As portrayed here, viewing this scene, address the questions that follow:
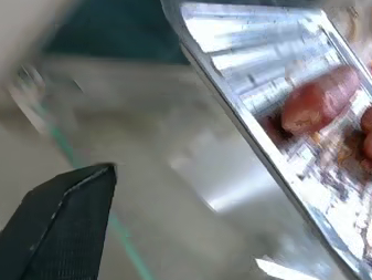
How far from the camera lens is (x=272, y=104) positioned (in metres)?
0.196

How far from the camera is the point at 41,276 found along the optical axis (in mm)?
66

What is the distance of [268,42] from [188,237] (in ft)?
0.386

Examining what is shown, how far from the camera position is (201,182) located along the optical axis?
0.268 m

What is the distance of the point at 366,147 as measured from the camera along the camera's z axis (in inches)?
9.63

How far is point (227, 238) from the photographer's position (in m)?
0.251

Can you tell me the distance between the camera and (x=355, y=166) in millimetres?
227

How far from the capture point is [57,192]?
0.077 m

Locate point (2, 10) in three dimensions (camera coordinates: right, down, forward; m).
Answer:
(-0.068, -0.048, 0.171)

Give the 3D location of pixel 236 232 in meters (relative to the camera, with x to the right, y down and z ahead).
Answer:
(0.031, 0.056, 0.261)

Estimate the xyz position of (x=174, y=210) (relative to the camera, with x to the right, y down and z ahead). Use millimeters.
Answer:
(-5, 38, 236)

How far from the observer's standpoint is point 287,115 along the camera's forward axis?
195 mm

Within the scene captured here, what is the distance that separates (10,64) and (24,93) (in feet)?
0.067

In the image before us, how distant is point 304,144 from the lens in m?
0.195
